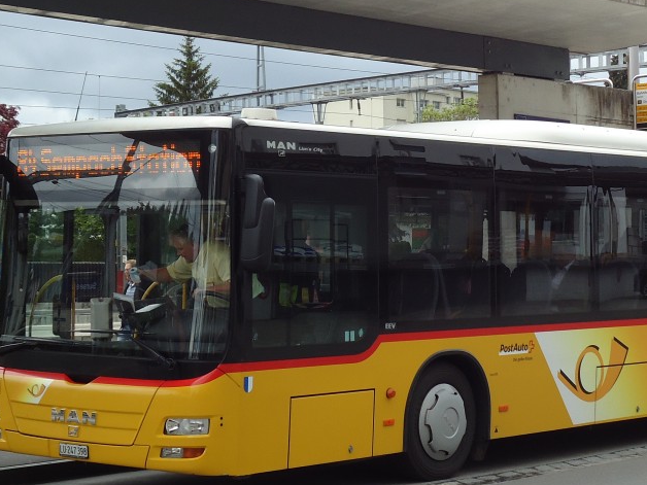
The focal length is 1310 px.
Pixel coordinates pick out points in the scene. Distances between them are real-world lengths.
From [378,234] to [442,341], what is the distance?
1.07 metres

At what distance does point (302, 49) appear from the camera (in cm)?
1461

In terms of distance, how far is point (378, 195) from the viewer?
33.9ft

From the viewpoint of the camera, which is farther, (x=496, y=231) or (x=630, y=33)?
(x=630, y=33)

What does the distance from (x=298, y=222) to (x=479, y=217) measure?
1927mm

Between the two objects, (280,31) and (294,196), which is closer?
(294,196)

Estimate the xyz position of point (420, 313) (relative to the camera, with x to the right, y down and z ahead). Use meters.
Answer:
(0.78, 0.57, 10.53)

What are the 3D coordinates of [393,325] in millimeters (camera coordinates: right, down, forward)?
(545, 652, 10299)

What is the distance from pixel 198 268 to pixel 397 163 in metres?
2.07

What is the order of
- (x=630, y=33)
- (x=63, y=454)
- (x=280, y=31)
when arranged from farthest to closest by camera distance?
(x=630, y=33), (x=280, y=31), (x=63, y=454)

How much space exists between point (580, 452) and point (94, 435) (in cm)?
509

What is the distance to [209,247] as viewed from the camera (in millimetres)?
9276

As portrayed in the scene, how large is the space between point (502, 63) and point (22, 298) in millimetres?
8464

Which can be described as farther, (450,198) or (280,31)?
(280,31)

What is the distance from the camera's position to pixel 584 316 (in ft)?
39.1

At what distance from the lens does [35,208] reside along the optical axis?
10.2 metres

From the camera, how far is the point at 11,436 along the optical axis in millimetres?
10022

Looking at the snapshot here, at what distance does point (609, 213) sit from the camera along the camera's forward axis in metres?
12.2

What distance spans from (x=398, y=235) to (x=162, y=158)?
203 cm

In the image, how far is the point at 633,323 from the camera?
40.7 ft

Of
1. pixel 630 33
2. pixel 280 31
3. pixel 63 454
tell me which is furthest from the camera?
pixel 630 33

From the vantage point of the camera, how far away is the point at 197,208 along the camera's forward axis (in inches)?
369

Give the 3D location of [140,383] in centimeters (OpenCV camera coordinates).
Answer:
(-126, 98, 931)
